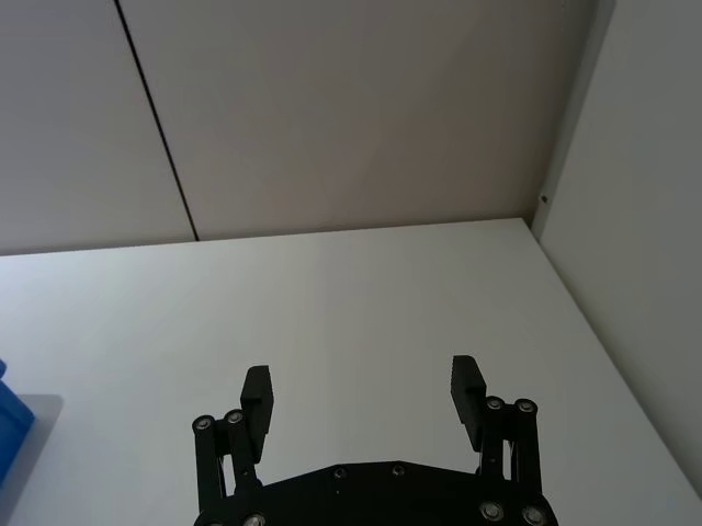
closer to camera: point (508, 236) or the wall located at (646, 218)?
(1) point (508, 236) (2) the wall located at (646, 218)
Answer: (2)
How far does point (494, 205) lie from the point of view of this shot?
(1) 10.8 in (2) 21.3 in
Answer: (2)
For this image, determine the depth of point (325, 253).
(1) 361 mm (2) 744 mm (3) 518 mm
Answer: (3)
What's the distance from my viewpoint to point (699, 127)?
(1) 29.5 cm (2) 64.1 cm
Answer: (1)
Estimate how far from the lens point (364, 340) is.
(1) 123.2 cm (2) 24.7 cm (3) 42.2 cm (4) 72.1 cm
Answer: (3)
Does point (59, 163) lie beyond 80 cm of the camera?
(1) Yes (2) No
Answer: (2)
